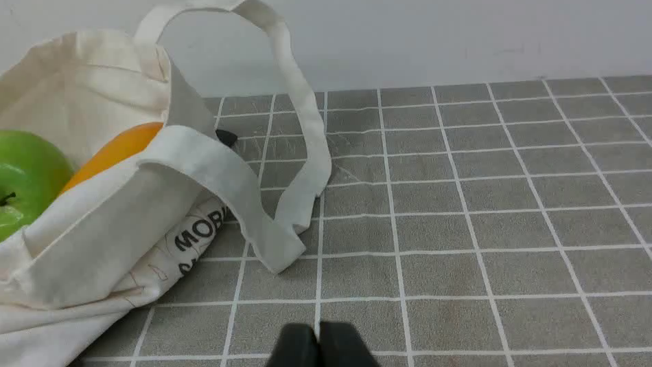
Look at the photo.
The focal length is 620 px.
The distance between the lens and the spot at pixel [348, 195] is 44.9 centimeters.
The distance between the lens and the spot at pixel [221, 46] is 57.6 centimeters.
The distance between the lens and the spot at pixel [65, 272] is 30.7 centimeters.
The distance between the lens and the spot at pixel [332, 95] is 59.0 centimeters.
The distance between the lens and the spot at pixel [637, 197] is 42.6 centimeters.
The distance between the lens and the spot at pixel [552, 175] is 45.3 centimeters.
